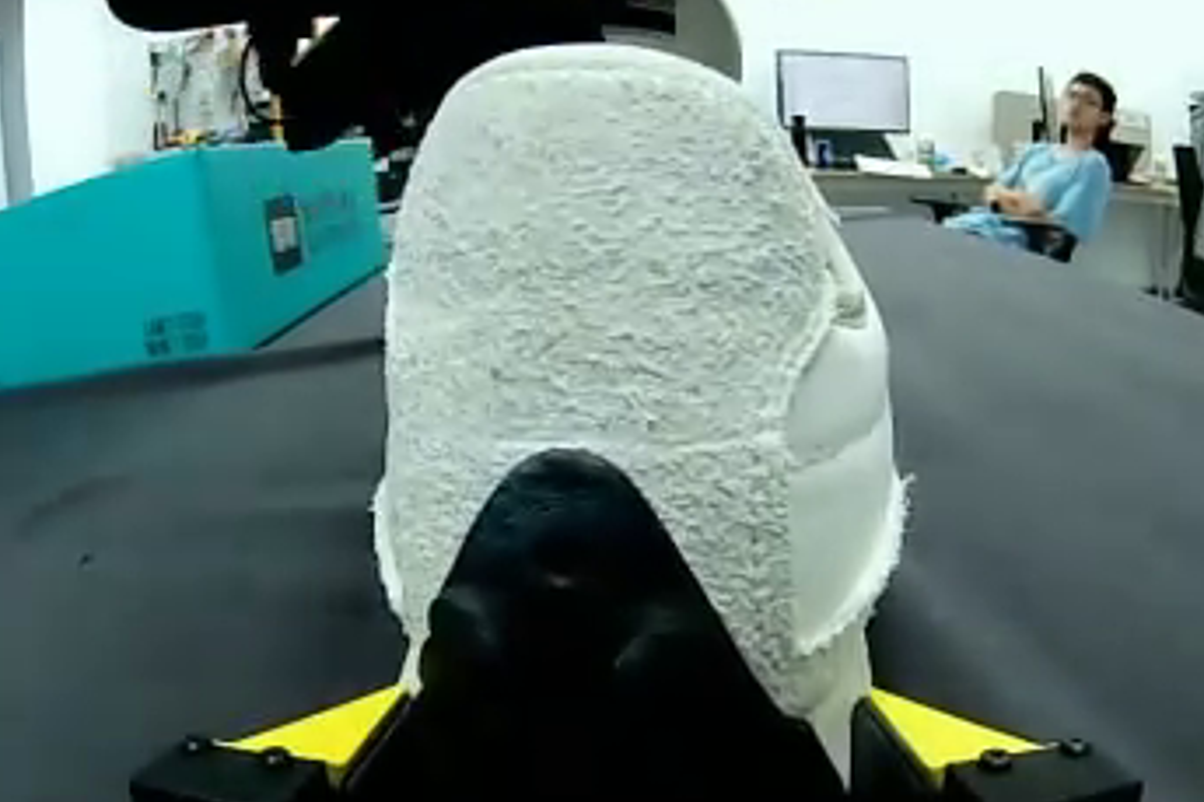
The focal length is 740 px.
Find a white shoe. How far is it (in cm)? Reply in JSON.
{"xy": [628, 281], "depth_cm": 8.9}
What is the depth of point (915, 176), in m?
2.517
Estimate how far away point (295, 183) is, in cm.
51.4
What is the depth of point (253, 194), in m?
0.444
